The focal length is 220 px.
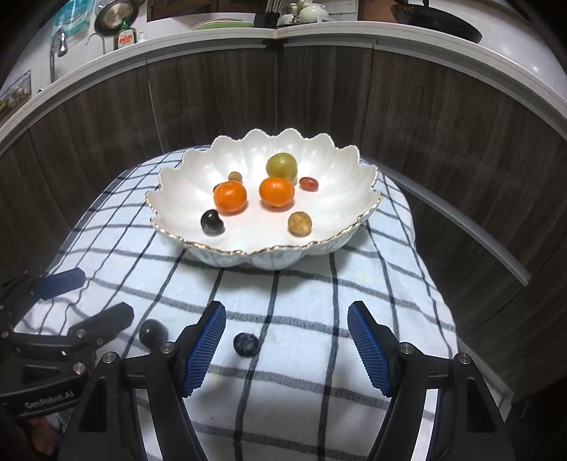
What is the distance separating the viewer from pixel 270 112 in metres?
0.716

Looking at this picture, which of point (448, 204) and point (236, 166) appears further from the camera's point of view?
point (448, 204)

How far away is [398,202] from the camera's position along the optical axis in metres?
0.316

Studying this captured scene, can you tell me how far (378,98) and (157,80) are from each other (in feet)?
1.953

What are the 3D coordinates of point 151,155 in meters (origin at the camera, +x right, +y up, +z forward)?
(-0.417, 0.268, 0.532)

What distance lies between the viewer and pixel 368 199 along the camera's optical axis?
22.7cm

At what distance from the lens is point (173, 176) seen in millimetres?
269

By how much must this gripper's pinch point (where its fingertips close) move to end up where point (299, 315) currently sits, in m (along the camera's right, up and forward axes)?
(0.010, -0.028, 0.060)

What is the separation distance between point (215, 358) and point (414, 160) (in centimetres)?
54.8

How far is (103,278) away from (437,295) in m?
0.404

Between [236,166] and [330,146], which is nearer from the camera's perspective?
[330,146]

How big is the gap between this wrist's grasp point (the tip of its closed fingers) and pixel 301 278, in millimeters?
89

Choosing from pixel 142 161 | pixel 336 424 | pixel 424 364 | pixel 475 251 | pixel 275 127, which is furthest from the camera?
pixel 275 127

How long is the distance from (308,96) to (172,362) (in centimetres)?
73.1

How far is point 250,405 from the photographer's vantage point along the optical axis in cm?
13.1

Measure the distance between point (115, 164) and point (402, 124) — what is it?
78.3cm

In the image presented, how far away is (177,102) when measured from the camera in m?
0.484

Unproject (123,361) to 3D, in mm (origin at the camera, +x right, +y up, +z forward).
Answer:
(-68, -49, 61)

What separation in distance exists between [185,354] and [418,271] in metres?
0.239

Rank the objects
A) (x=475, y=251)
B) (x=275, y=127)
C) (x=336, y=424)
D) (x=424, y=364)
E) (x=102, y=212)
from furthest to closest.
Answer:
(x=275, y=127) → (x=475, y=251) → (x=102, y=212) → (x=336, y=424) → (x=424, y=364)

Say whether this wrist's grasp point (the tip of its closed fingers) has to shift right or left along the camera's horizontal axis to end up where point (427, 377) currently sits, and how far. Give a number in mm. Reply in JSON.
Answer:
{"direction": "right", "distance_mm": 48}

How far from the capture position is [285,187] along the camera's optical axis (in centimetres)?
26.5

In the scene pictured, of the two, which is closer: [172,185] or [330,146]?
[172,185]

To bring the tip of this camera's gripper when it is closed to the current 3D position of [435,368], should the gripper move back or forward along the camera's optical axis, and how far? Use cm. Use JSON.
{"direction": "back", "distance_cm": 6.7}

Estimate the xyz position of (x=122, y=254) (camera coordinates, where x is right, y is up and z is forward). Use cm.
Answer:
(-22.6, -1.4, 23.4)

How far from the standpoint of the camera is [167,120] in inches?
19.63

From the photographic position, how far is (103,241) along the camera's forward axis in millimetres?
248
